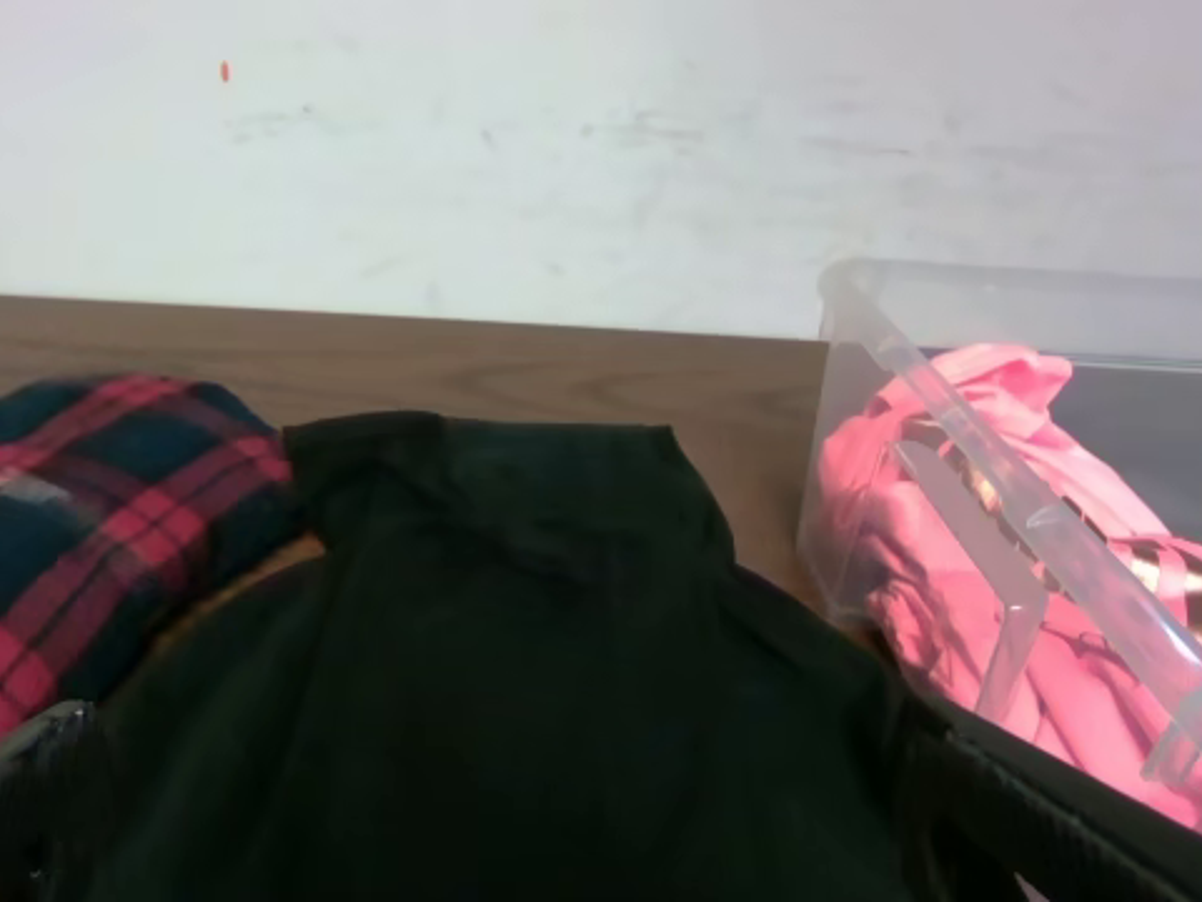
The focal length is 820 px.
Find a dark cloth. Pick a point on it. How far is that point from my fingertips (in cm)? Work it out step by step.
Where the fingertips would meet: at (476, 741), depth ~ 9.5 cm
Dark cloth: at (509, 710), depth ~ 25.6 cm
Ahead = object depth - fingertip depth = 25.6 - 9.5 = 16.1 cm
Right of the fingertips ~ 0.9 cm
Down from the fingertips ~ 4.7 cm
Total distance = sqrt(ahead**2 + right**2 + down**2) = sqrt(16.1**2 + 0.9**2 + 4.7**2) = 16.8 cm
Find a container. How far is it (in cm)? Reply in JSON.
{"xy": [1165, 404], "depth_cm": 36.3}
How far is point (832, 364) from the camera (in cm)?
32.5
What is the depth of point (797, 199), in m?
0.54
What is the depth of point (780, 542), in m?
0.40
